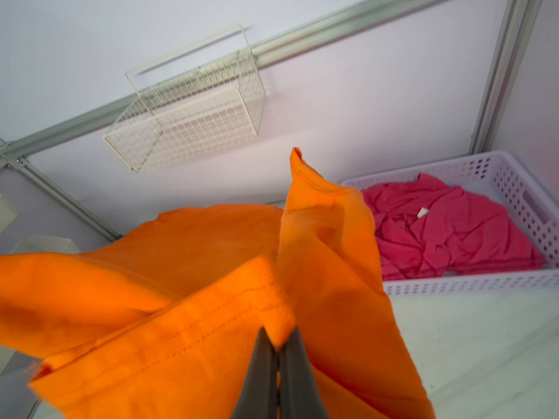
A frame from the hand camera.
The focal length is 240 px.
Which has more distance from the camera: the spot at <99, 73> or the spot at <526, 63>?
The spot at <99, 73> is more distant.
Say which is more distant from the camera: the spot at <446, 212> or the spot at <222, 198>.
The spot at <222, 198> is farther.
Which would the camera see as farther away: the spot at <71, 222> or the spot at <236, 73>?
Looks like the spot at <71, 222>.
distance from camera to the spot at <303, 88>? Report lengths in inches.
The camera is 19.4 inches from the spot at <303, 88>.
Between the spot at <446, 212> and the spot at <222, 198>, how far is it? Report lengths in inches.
roughly 22.7 inches
